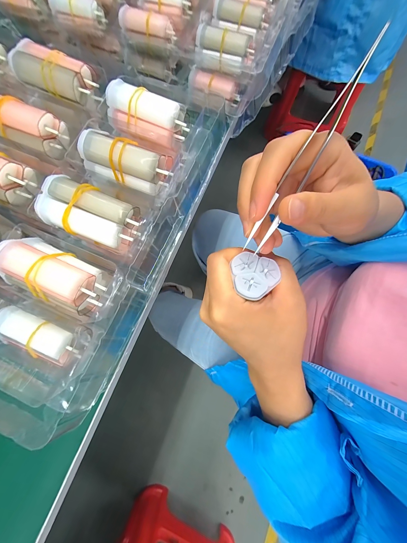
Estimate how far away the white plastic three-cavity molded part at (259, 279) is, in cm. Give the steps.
Edges: (254, 253), (254, 301)
Real size ≈ 3.5 cm
Apparent size = 301 - 253 = 48 px
Focal length ≈ 210 px
Depth = focal length * real size / apparent size = 210 * 3.5 / 48 = 15.3 cm
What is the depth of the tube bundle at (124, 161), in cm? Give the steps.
Edges: (77, 143), (166, 177)
Real size ≈ 7.6 cm
Apparent size = sqrt((166 - 77)^2 + (177 - 143)^2) = 95 px
Depth = focal length * real size / apparent size = 210 * 7.6 / 95 = 16.8 cm
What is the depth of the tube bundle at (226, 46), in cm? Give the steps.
Edges: (195, 42), (248, 53)
Real size ≈ 6.6 cm
Apparent size = sqrt((248 - 195)^2 + (53 - 42)^2) = 54 px
Depth = focal length * real size / apparent size = 210 * 6.6 / 54 = 25.7 cm
